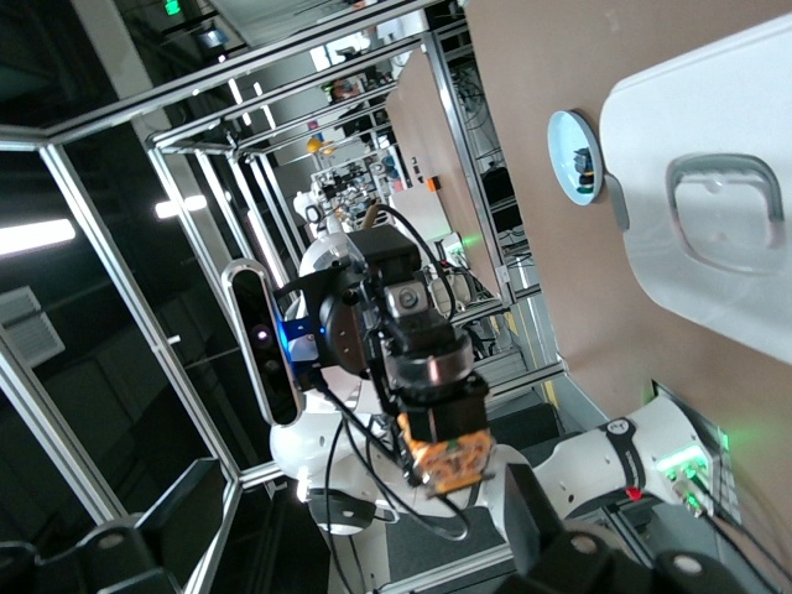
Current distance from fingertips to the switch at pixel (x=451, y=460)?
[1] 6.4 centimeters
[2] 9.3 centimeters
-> 1
